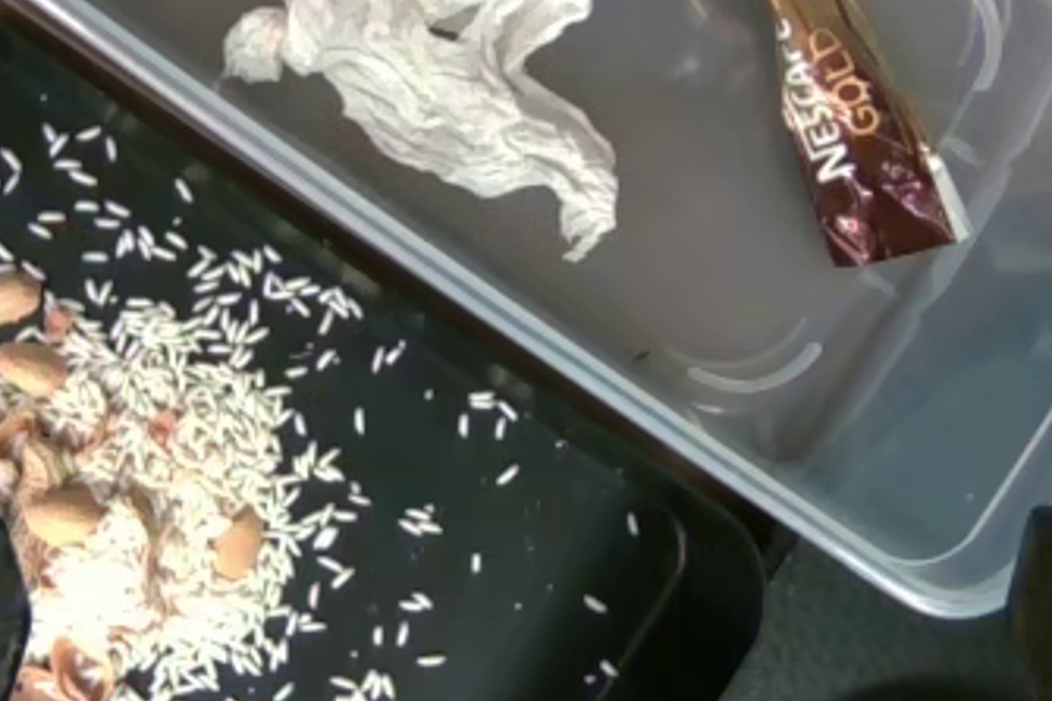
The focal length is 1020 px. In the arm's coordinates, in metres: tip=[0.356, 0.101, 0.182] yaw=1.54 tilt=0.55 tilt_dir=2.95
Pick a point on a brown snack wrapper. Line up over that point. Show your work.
Brown snack wrapper: at (883, 193)
Going straight down, the gripper lands at: (454, 390)
Gap right in the picture ≈ 0.111 m
Gap up in the picture ≈ 0.054 m
Picture right, in the arm's axes = (cos(yaw), sin(yaw)) = (cos(1.54), sin(1.54)) = (0.031, 1.000)
Picture up, in the arm's axes = (-sin(yaw), cos(yaw)) = (-1.000, 0.031)
Move = gap right × picture right + gap up × picture up = 0.111 × (0.031, 1.000) + 0.054 × (-1.000, 0.031) = (-0.051, 0.113) m
Target = tip + move = (0.356, 0.101) + (-0.051, 0.113) = (0.305, 0.214) m
Length of the move = √((-0.051)² + 0.113²) = 0.124 m
Lined up before moving (within 0.02 m)? 0.124 ≥ 0.02, so no
